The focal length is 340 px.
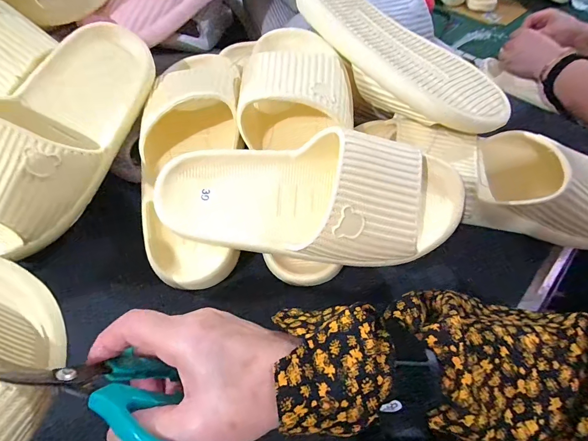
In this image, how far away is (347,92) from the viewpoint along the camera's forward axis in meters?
0.32

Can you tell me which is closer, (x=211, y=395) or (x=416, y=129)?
(x=211, y=395)

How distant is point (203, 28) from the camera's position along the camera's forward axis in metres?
0.45

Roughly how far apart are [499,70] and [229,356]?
871mm

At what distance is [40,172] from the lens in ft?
0.89

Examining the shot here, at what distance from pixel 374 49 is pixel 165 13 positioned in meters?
0.24

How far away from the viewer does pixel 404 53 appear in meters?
0.34

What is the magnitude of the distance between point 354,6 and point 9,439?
1.464 feet

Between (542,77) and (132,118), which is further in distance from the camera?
(542,77)

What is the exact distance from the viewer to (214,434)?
17.0 cm

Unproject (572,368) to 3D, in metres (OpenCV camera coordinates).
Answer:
(0.170, 0.091, 0.207)

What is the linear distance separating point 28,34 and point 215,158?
21.1 cm

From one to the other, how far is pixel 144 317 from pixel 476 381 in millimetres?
203

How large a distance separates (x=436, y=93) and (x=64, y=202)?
0.34 meters

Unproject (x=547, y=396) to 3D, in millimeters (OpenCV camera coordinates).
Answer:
(153, 106, 205)

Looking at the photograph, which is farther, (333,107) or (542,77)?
(542,77)

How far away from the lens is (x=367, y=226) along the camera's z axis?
247 millimetres

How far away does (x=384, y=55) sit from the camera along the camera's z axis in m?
0.33

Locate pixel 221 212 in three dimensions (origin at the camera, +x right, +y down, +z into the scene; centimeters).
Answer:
(-6.2, -0.7, 28.6)

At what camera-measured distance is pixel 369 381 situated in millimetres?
181

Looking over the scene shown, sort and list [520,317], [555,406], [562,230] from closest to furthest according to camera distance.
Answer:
[555,406]
[520,317]
[562,230]

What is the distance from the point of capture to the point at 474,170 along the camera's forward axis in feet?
1.03

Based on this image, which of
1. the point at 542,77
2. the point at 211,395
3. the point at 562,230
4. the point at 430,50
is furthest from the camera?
the point at 542,77
